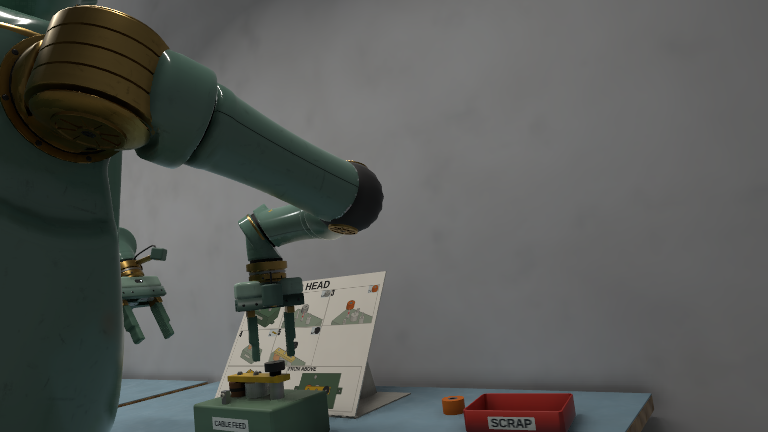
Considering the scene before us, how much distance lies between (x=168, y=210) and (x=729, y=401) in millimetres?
1649

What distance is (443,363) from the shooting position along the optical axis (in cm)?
118.4

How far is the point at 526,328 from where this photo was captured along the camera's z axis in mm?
1078

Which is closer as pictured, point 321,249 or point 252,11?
point 321,249

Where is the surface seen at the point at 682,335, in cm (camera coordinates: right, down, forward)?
(51.8, 20.7, 91.7)

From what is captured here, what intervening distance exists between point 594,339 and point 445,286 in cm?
32.9

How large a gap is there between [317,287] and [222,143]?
753mm

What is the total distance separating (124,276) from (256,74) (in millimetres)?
780

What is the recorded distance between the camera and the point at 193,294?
1.721 meters

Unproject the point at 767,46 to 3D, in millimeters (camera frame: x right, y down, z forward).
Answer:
(625, -276, 862)

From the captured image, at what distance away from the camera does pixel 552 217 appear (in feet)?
3.461

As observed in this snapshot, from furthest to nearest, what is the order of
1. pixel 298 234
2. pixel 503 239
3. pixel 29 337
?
1. pixel 503 239
2. pixel 298 234
3. pixel 29 337

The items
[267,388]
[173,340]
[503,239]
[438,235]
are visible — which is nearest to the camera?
[267,388]

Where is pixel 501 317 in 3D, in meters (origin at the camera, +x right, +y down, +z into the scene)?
(0.246, 0.213, 1.109)

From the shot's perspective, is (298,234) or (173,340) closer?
(298,234)

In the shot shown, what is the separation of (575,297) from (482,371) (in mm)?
259

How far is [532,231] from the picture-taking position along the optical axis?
107.7 cm

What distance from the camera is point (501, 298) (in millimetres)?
1111

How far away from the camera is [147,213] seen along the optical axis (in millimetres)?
1893

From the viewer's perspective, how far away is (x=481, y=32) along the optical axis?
45.64 inches

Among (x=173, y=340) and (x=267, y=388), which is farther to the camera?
(x=173, y=340)

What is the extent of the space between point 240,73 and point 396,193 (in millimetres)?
701

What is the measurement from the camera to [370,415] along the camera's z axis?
988mm
